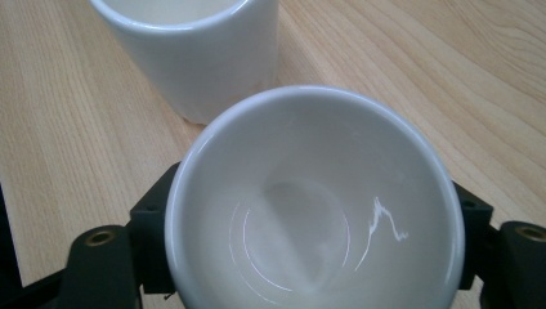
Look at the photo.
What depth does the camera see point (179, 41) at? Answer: 3.1 in
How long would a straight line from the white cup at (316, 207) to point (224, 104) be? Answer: 2.3 in
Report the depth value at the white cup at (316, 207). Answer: 3.7 in
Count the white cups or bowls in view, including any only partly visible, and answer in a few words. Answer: Two
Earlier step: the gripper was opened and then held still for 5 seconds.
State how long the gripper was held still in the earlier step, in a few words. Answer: 5 seconds
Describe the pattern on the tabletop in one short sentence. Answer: The tabletop has a light brown wood-grain pattern.
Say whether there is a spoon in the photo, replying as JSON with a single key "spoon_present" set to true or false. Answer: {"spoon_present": false}
